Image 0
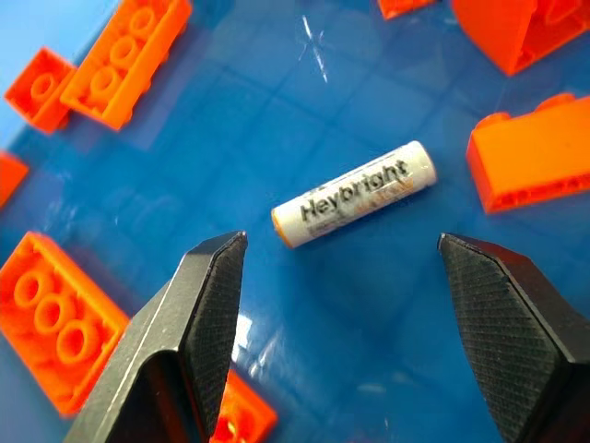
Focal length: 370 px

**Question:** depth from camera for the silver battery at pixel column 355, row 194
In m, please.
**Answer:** 0.107m.

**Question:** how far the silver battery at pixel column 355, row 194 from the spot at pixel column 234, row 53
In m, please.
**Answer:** 0.092m.

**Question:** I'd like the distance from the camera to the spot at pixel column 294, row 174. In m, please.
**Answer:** 0.129m.

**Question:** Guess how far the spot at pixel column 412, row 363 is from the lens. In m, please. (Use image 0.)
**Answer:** 0.099m.

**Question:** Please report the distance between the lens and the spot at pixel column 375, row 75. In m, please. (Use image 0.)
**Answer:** 0.131m.

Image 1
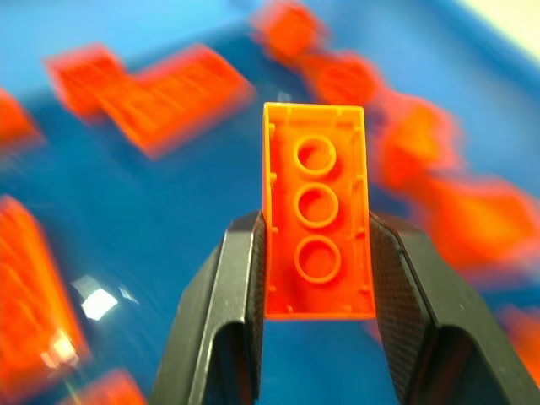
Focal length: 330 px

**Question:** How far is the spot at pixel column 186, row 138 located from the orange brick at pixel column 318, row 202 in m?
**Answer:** 0.089m.

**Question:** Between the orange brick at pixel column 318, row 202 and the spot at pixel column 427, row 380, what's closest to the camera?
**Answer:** The spot at pixel column 427, row 380.

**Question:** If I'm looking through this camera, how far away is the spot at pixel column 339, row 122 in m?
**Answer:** 0.104m.

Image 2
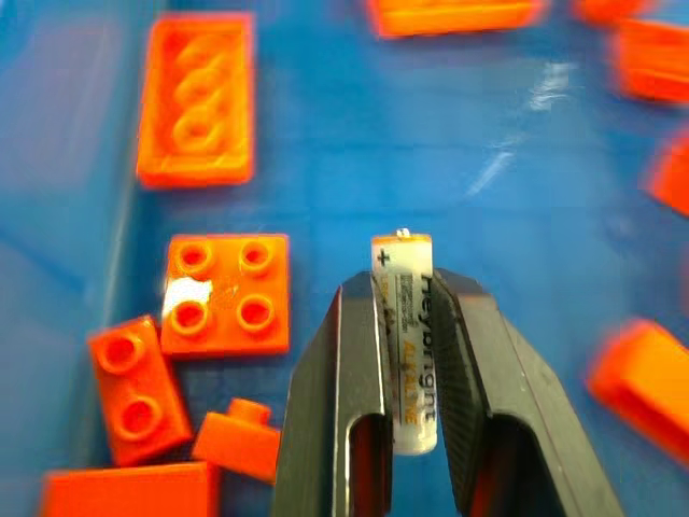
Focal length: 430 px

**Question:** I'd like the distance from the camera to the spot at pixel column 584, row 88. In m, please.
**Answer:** 0.169m.

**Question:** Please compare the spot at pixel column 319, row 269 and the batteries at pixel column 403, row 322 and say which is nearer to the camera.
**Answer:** The batteries at pixel column 403, row 322.

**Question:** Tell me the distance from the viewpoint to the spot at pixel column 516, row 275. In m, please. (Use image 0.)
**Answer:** 0.070m.

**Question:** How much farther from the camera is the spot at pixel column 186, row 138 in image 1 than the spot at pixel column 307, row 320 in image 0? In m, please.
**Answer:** 0.052m.

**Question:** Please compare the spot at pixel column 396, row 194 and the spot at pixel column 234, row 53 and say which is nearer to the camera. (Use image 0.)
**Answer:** The spot at pixel column 396, row 194.

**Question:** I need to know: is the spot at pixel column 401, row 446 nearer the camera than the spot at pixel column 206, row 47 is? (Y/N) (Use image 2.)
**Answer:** Y.

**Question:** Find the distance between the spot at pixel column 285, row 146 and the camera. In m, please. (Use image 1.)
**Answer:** 0.103m.

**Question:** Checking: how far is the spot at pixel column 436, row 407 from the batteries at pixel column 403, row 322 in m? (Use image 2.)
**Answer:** 0.020m.

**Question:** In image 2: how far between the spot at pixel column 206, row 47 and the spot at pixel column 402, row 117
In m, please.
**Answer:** 0.072m.

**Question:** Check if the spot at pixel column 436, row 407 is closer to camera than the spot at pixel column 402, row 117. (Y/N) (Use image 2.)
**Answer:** Y.

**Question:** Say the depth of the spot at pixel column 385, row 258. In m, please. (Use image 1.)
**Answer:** 0.078m.

